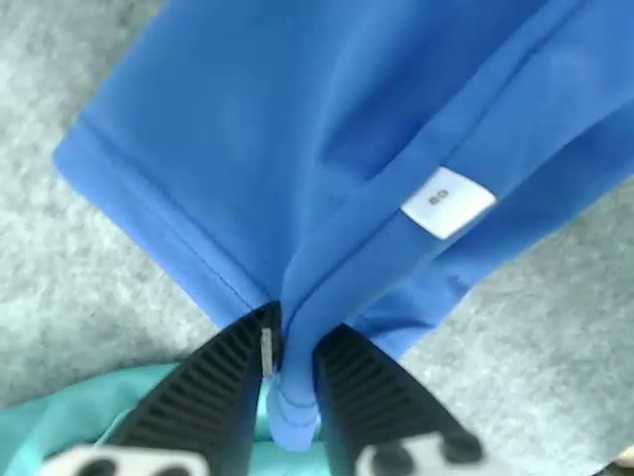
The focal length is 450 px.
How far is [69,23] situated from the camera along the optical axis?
0.14 metres

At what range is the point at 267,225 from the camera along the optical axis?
5.82 inches

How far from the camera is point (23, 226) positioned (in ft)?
0.53

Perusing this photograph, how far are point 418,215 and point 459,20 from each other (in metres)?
0.06

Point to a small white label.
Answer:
[448,201]

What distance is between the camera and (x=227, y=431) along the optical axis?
0.279 feet

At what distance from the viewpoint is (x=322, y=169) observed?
137mm

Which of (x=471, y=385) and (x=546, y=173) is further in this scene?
(x=471, y=385)

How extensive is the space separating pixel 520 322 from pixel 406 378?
0.12 metres

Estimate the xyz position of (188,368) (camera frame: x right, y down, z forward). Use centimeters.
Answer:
(-2.8, 2.9, 9.9)

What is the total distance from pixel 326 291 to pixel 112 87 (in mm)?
90

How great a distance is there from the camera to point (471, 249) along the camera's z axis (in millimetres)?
149

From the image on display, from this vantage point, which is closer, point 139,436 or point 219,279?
point 139,436

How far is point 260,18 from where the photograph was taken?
0.409ft

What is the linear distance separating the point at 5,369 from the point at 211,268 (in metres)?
0.11

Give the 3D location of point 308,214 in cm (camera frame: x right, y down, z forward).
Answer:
(-0.3, -0.8, 14.3)

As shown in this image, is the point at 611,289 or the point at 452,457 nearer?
the point at 452,457

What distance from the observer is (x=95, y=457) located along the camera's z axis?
0.07m
